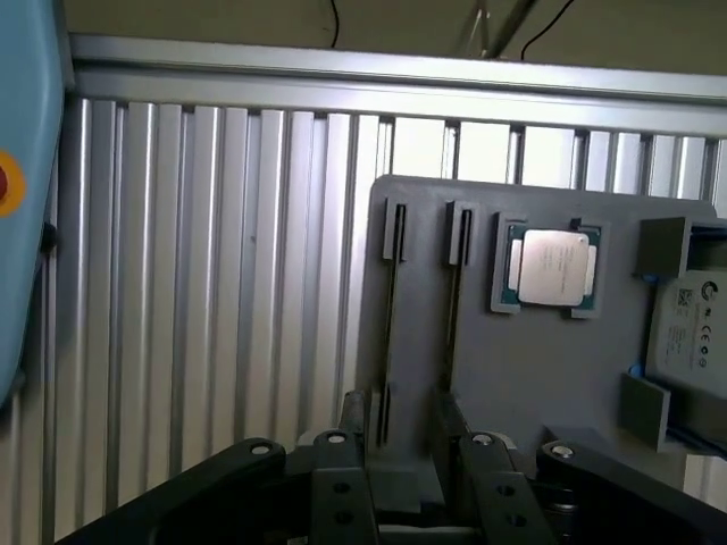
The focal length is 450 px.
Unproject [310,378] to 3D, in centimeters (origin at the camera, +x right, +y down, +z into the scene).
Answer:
(-3.2, 6.3, 27.8)

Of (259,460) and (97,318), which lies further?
(97,318)

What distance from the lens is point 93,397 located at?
27.8cm

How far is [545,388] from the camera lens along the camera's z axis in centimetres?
27.0

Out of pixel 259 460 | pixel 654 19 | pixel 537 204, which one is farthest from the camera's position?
pixel 654 19

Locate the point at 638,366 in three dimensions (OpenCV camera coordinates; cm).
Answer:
(16.7, 5.4, 26.8)

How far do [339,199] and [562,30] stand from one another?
3.651 feet

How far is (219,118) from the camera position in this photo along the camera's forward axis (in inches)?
10.65

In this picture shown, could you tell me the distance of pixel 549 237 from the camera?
252 millimetres

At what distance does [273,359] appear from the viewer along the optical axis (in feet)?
0.91

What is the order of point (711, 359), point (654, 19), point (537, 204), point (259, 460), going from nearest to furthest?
1. point (259, 460)
2. point (711, 359)
3. point (537, 204)
4. point (654, 19)

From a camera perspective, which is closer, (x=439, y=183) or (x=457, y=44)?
(x=439, y=183)

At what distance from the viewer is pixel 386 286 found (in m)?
0.27

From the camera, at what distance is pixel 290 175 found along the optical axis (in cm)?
27.2

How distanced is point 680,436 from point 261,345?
0.24 m

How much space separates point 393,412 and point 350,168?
0.15m

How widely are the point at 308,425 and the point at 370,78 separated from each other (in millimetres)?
216

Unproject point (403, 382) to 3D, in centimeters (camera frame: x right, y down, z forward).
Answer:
(2.5, 6.3, 27.0)

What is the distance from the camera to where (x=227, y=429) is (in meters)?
0.28

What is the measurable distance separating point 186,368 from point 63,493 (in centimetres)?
11.4

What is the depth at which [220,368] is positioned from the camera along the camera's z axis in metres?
0.28

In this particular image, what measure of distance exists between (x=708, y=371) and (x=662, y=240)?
0.07 m
